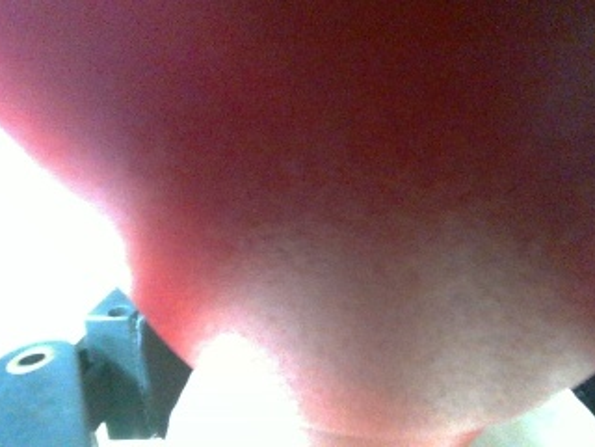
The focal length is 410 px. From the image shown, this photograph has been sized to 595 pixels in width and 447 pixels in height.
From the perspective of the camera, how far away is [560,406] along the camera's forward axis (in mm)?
123

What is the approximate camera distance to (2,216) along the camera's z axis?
211 mm

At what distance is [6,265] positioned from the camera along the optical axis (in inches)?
7.40

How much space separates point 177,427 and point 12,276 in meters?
0.11

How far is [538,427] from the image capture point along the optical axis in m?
0.12

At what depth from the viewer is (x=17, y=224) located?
0.21 meters

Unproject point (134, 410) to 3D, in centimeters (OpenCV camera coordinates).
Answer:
(-2.9, 3.3, 7.4)

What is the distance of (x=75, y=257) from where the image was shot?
0.19 meters

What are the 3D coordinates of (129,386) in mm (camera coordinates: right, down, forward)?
(-29, 28, 72)

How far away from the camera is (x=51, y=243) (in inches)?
7.69

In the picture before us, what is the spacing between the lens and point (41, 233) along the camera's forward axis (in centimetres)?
20.1

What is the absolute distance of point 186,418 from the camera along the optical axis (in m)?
0.13

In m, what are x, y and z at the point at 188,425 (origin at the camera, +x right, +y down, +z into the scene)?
(-0.034, 0.065, 0.132)
